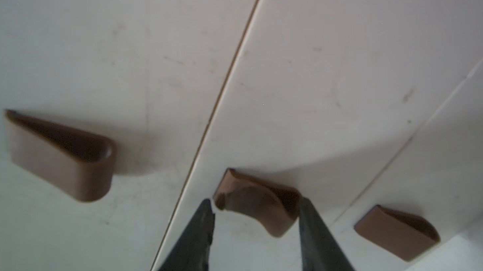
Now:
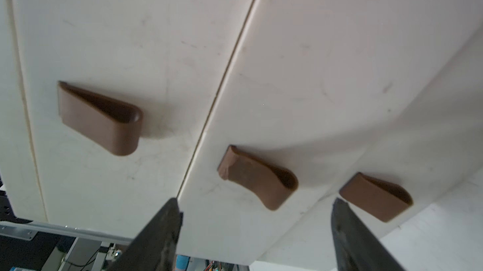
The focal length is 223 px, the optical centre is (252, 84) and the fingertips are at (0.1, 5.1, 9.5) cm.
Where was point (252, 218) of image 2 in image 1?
[254, 250]
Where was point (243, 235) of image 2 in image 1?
out of view
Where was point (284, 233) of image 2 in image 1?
[291, 263]
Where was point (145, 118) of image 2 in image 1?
[120, 152]
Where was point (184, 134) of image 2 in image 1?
[170, 169]
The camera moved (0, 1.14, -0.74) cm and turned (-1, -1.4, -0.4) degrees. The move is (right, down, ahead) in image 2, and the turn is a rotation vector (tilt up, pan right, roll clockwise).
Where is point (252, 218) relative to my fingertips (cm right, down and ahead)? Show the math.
In image 1: (254, 250)
Lens distortion: small
With the camera's turn undone = (254, 250) rotated by (1, 1.4, 0.4) degrees = (258, 244)
Shift in y = 244 - 218 = 26 px
Pixels from centre = 244 - 84 = 160 px
Depth = (focal length * move down - pixels from centre * move ahead) / shift = (223 * 1.14 - 160 * (-0.74)) / 26 = (254.22 - (-118.4)) / 26 = 372.62 / 26 = 14.3 cm
Right of the camera ≈ 0.0 cm
Down from the camera ≈ 8.0 cm
Offset = (right, down, depth) - fingertips = (0.0, 8.0, 14.3) - (0.1, 5.1, 9.5) = (-0.1, 2.9, 4.8) cm
Is that point where the fingertips would close? no
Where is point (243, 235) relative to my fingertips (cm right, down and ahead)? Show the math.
In image 1: out of view, so can't triangulate
Estimated depth ≈ 16.0 cm
Right of the camera ≈ -0.6 cm
Down from the camera ≈ 10.2 cm
Offset = (right, down, depth) - fingertips = (-0.6, 10.2, 16.0) - (0.1, 5.1, 9.5) = (-0.7, 5.1, 6.5) cm
Is that point where the fingertips would close? no
